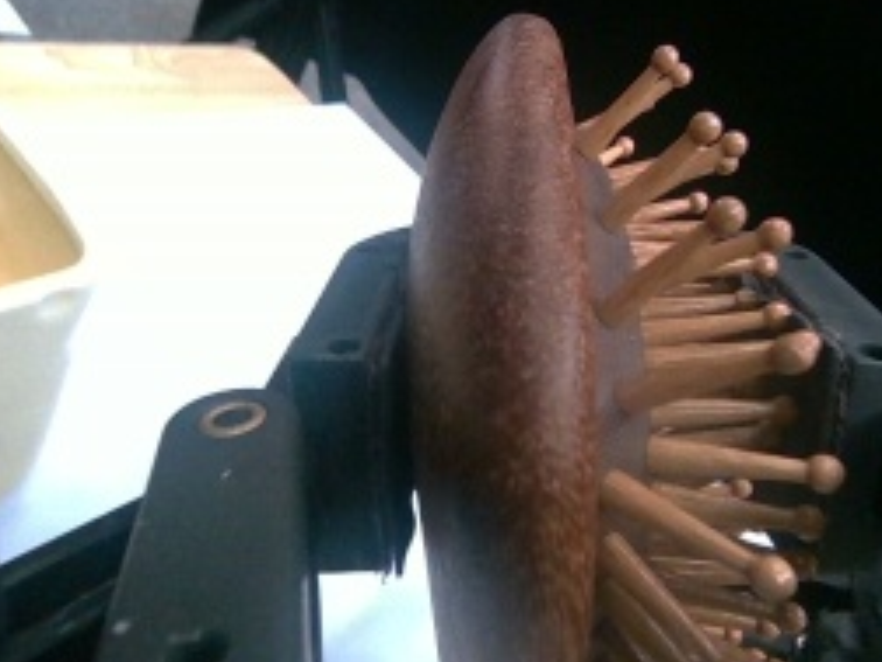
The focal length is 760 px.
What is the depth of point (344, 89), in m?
1.515
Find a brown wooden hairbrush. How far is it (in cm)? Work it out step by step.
Location: (659, 432)
Opposite edges: (411, 351), (820, 346)
Size in the image = sqrt((820 - 411)^2 + (351 - 346)^2) = 409 px
Actual size ≈ 4.4 cm
Distance = focal length * actual size / size in the image = 760 * 4.4 / 409 = 8.2 cm
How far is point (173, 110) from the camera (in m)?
0.457
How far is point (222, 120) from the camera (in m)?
0.467
